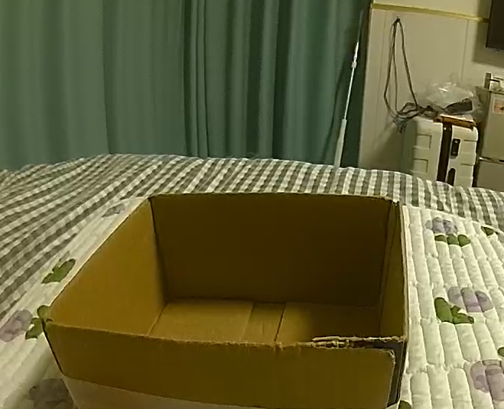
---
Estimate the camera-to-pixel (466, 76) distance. 208.6 centimetres
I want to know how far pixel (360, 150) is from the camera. 235.3 centimetres
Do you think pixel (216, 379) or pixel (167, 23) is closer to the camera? Pixel (216, 379)
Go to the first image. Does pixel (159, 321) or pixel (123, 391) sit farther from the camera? Pixel (159, 321)
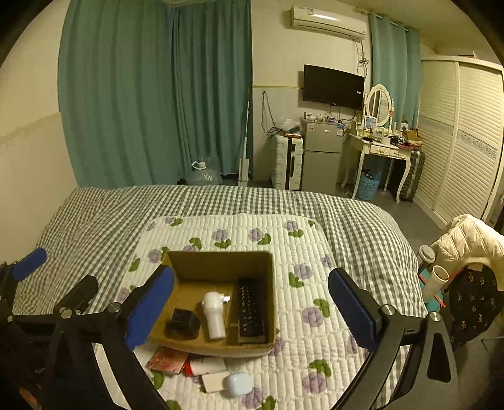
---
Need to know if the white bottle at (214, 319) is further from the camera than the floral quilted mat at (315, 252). No
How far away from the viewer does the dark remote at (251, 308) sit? 34.7 centimetres
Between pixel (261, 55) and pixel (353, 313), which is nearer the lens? Pixel (353, 313)
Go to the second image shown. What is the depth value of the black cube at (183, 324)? 29.2 centimetres
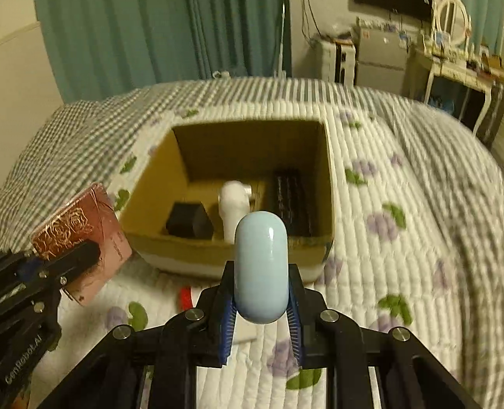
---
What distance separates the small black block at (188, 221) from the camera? 27.0 centimetres
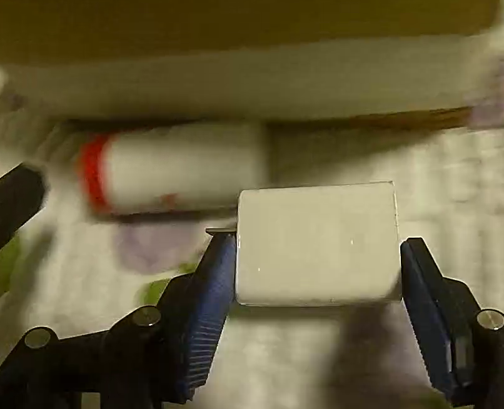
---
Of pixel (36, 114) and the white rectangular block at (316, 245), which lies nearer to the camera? The white rectangular block at (316, 245)
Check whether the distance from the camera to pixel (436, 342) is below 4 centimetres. No
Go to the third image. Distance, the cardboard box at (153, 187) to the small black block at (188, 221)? 7.4 centimetres
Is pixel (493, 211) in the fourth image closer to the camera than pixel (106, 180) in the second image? Yes
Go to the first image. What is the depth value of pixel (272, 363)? 23.2 centimetres
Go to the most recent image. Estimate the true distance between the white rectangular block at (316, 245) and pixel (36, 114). 17.5 centimetres
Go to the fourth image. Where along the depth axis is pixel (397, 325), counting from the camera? 11.7 centimetres
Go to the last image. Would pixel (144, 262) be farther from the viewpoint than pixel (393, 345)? Yes
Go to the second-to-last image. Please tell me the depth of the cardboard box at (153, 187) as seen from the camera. 29.4 centimetres
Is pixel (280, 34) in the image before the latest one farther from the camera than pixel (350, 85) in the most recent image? Yes
